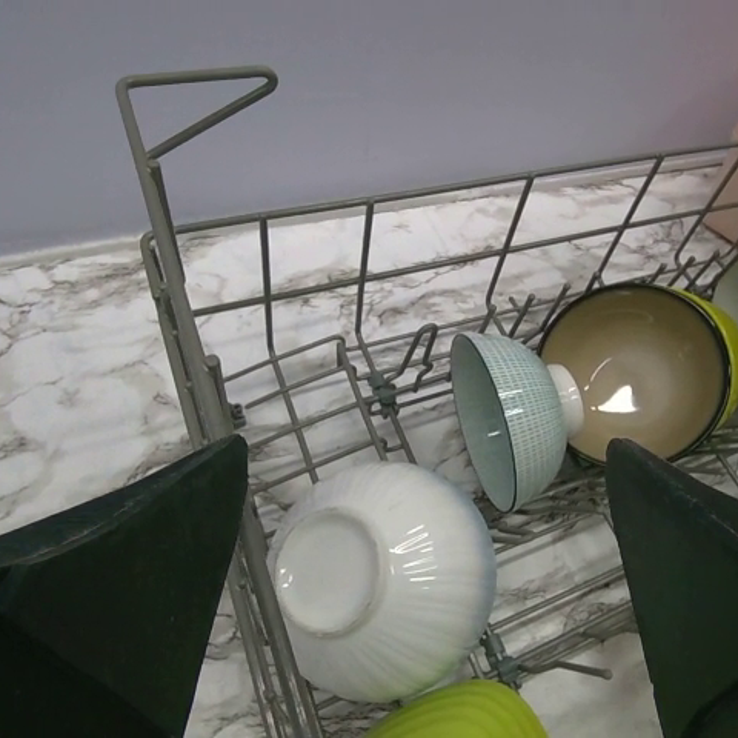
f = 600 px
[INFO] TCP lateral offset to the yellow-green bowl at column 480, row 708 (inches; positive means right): +0.8
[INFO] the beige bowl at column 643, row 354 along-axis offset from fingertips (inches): 7.8
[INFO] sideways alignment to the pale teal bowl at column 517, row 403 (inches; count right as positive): +1.7
